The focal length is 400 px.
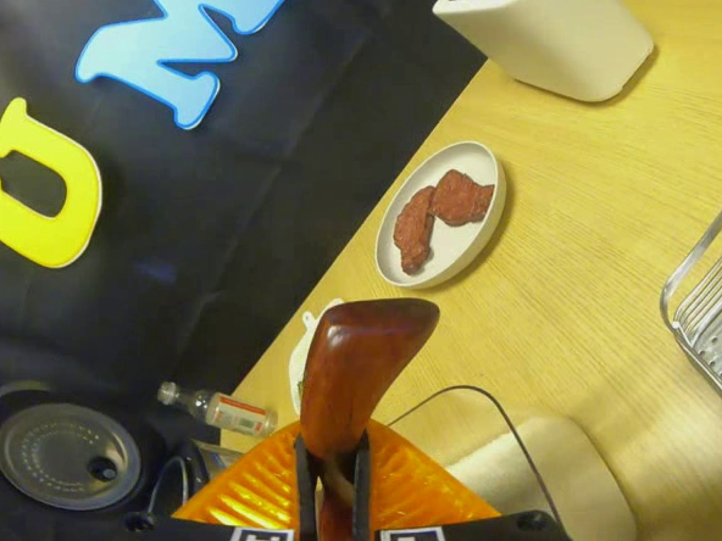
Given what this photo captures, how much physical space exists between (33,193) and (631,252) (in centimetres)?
94.7

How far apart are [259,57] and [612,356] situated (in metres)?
0.713

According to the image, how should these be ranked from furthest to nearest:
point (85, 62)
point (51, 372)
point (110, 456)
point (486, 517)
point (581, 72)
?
1. point (51, 372)
2. point (85, 62)
3. point (110, 456)
4. point (581, 72)
5. point (486, 517)

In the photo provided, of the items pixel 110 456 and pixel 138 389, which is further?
pixel 138 389

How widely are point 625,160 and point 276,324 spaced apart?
28.96 inches

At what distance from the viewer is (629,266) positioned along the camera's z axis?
25.0 centimetres

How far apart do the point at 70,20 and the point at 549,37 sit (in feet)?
2.737

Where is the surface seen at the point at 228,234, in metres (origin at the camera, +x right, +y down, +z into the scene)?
(-0.255, -0.078, 0.716)

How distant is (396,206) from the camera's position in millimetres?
577

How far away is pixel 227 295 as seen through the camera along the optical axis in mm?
770

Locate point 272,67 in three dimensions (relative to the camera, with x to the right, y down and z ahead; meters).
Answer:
(-0.154, -0.414, 0.596)

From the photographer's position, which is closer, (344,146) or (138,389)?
(344,146)

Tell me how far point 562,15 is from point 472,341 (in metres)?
0.351

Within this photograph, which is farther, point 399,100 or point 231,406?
point 399,100

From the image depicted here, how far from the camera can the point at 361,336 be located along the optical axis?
0.091 m

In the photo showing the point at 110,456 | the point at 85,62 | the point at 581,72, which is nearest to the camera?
the point at 581,72

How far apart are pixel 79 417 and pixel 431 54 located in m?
0.888

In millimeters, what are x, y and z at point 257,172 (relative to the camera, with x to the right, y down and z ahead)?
(-189, -205, 678)

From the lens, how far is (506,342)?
1.074 feet

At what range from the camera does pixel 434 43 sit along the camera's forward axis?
629 mm

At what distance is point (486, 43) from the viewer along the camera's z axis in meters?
0.370

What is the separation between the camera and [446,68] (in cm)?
66.0

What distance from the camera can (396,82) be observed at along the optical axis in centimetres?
65.5
